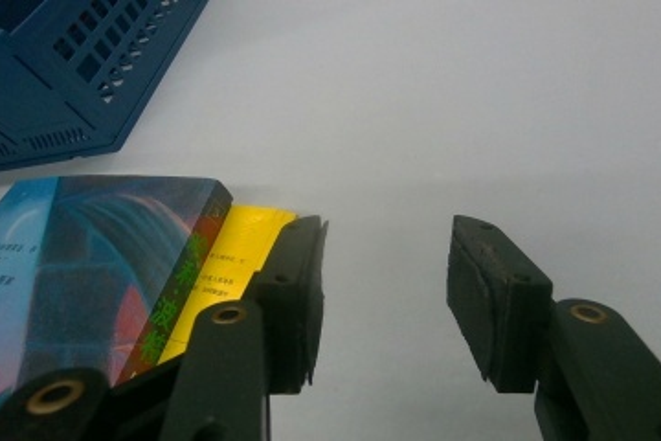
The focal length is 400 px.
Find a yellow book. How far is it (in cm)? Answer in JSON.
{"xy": [228, 248], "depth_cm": 18.8}
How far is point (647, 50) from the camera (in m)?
0.205
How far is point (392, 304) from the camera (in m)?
0.167
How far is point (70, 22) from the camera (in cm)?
26.9
